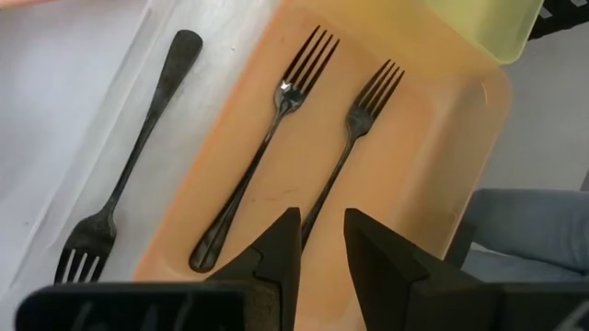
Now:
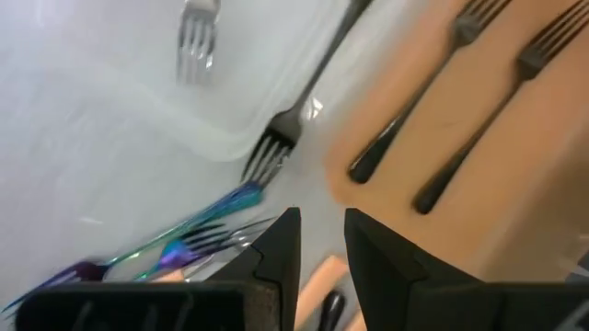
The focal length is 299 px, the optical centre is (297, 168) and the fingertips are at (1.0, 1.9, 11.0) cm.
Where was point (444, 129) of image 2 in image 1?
[288, 194]
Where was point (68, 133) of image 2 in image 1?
out of view
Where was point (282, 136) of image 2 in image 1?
[90, 246]
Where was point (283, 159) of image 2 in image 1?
[97, 273]
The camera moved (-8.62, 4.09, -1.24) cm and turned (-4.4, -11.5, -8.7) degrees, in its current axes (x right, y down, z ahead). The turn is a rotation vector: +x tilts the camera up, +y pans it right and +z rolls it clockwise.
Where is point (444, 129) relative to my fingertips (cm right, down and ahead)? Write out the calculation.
Same point in image 1: (288, 194)
Lens distortion: small
With the camera's turn undone = (288, 194) rotated by (4.4, 11.5, 8.7) degrees = (346, 174)
Shift in x = 346 - 444 = -98 px
Pixels from centre = 346 - 297 = 49 px
Depth = (focal length · move right - pixels from centre · move ahead) / shift = (299 · (-8.62) - 49 · (-1.24)) / (-98) = (-2577.38 - (-60.76)) / (-98) = -2516.62 / (-98) = 25.7 cm
Right of the camera ≈ 12.8 cm
Down from the camera ≈ -3.4 cm
Offset = (right, down, depth) - fingertips = (12.8, -3.4, 25.7) - (1.0, 1.9, 11.0) = (11.8, -5.3, 14.7) cm
If I closed now, would that point be between the fingertips? no
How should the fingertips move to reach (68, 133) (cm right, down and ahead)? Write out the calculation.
Same point in image 1: out of view, so can't triangulate
Estimated depth ≈ 22.0 cm
Right of the camera ≈ -17.1 cm
Down from the camera ≈ -2.6 cm
Offset = (right, down, depth) - fingertips = (-17.1, -2.6, 22.0) - (1.0, 1.9, 11.0) = (-18.1, -4.5, 11.0) cm
If I closed now, would that point be between the fingertips? no
